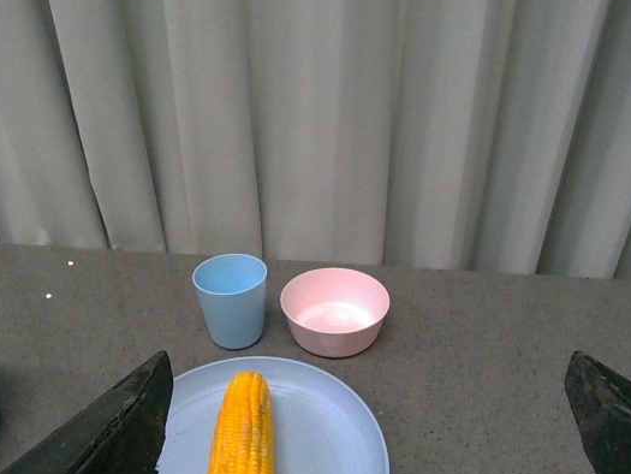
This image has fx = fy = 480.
Depth of the spot at (x=427, y=171) from the viewer in millimeters?
Answer: 607
If you measured straight from the spot at (x=362, y=286) to the spot at (x=427, y=171) with a ruler, what would you get in millimeters?
Answer: 172
If I'm looking through this camera, how far away is the spot at (x=403, y=426) in millimeters?
Answer: 420
Please estimate how far the spot at (x=158, y=209) lies from the spot at (x=251, y=361). (Unit: millimeters)
Answer: 316
How far into the scene is the spot at (x=158, y=209), counting from the camera in millimeters?
Answer: 673
Tell me the distance from the viewpoint to the spot at (x=362, y=286). (Unit: millimeters)
Answer: 558
